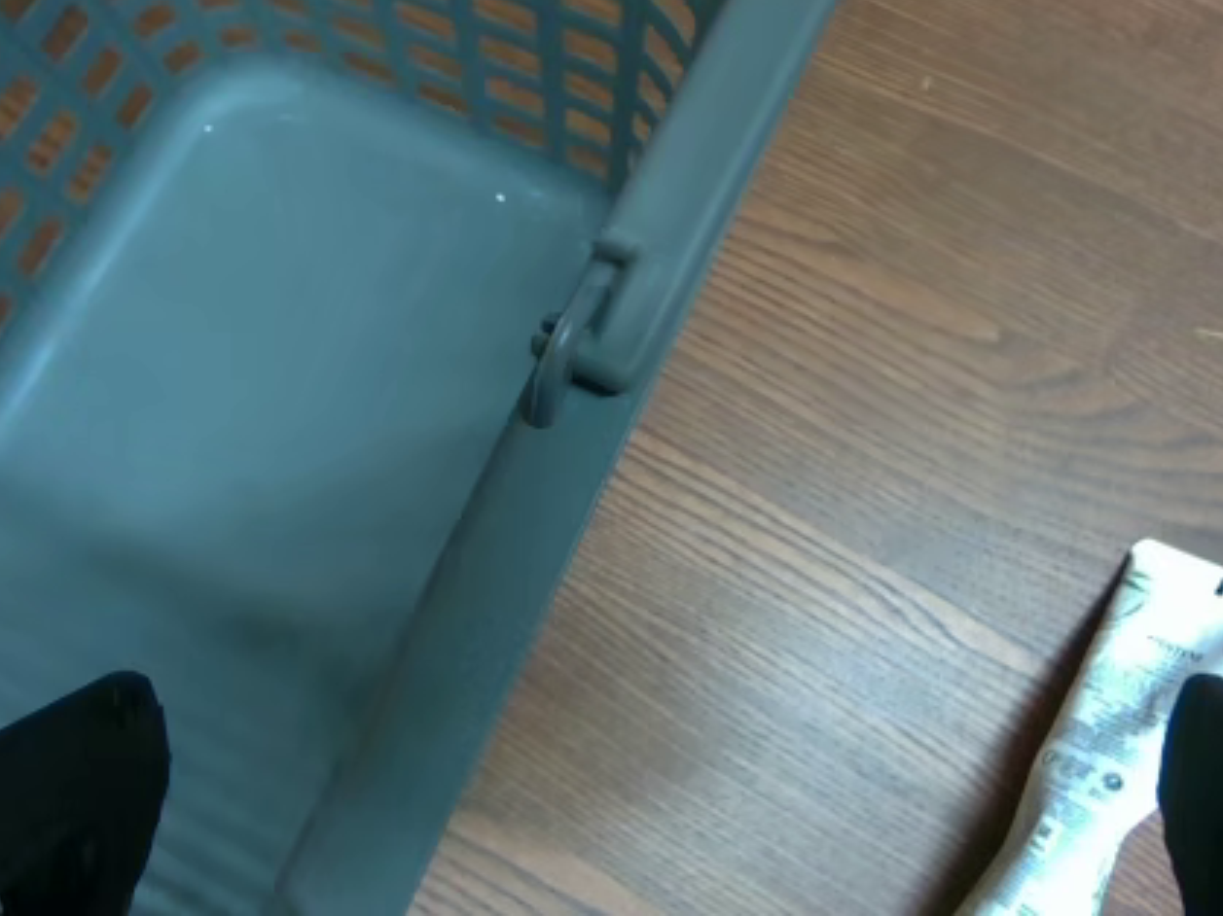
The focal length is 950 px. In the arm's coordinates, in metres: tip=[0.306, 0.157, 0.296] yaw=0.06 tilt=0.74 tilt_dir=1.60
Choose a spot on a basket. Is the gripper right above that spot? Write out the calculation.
Basket: pixel (234, 158)
Spot straight below the gripper: (630, 682)
Error right in the picture ≈ -0.179 m
Error up in the picture ≈ 0.221 m
Picture right, in the arm's axes = (cos(yaw), sin(yaw)) = (cos(0.06), sin(0.06)) = (0.998, 0.060)
Picture up, in the arm's axes = (-sin(yaw), cos(yaw)) = (-0.060, 0.998)
Move = error right × picture right + error up × picture up = -0.179 × (0.998, 0.060) + 0.221 × (-0.060, 0.998) = (-0.192, 0.210) m
Goal = tip + move = (0.306, 0.157) + (-0.192, 0.210) = (0.114, 0.367) m
Distance to move = √((-0.192)² + 0.210²) = 0.285 m
Lined up (within 0.02 m)? 0.285 ≥ 0.02, so no
